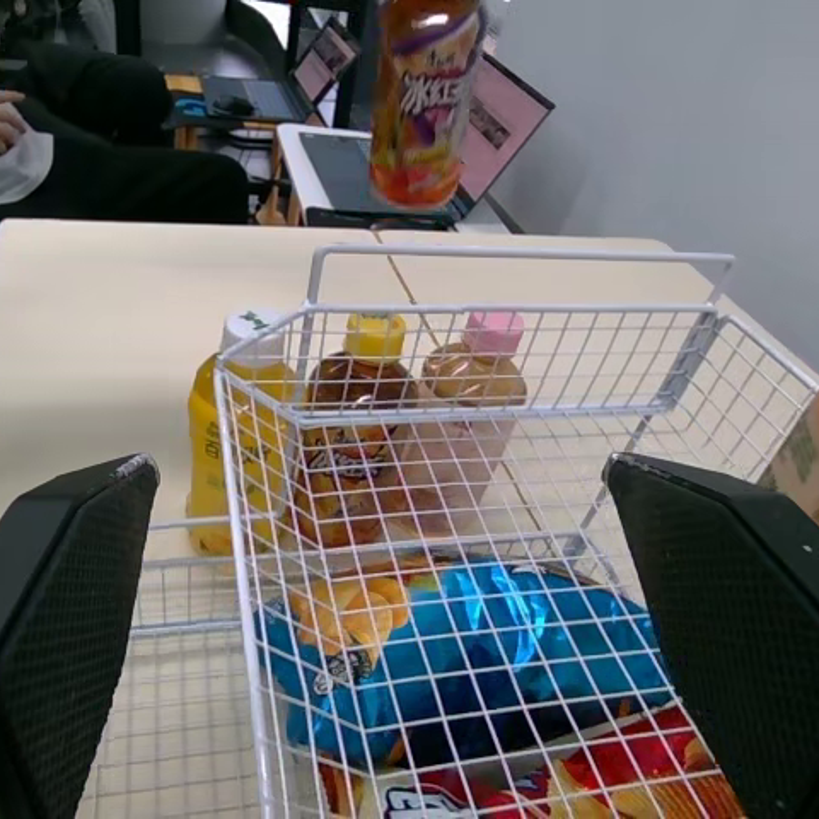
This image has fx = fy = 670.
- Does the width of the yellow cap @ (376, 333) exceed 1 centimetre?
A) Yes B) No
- A) Yes
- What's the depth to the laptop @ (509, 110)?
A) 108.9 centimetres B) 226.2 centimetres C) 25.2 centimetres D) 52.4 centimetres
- A) 108.9 centimetres
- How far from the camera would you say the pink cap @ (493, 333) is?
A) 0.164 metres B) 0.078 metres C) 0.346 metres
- C) 0.346 metres
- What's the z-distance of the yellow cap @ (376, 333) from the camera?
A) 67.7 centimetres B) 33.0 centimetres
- B) 33.0 centimetres
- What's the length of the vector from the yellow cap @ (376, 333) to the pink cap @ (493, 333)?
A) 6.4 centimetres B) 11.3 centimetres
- A) 6.4 centimetres
